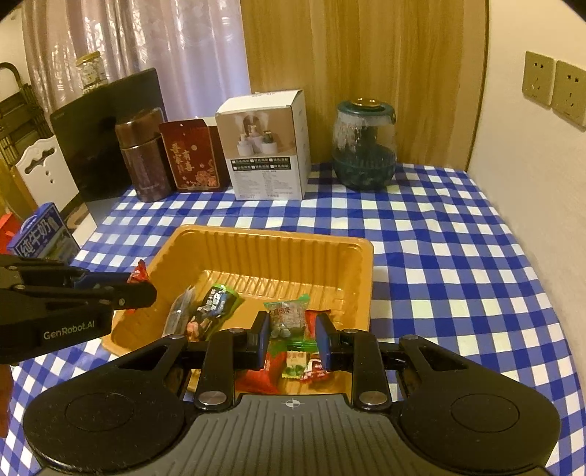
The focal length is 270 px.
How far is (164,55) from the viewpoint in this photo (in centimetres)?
108.4

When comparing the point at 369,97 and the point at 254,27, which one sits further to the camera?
the point at 369,97

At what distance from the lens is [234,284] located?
1.229 feet

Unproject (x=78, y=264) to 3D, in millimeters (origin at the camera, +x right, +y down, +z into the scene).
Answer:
(-422, 21, 420)

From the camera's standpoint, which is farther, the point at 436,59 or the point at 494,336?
the point at 436,59

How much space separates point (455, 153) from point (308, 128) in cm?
35.4

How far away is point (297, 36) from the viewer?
40.4 cm

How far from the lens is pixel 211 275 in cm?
39.1

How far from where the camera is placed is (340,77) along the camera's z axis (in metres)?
0.458

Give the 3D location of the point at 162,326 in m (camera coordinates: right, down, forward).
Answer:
(-0.169, 0.095, 0.321)

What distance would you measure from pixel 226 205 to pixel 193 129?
16.5cm

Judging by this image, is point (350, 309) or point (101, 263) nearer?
point (350, 309)

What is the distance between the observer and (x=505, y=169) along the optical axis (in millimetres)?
404

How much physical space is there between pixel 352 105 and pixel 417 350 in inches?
17.96

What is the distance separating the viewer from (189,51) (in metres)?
1.058

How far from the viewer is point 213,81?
1206 millimetres

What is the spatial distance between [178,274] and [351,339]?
0.321 m
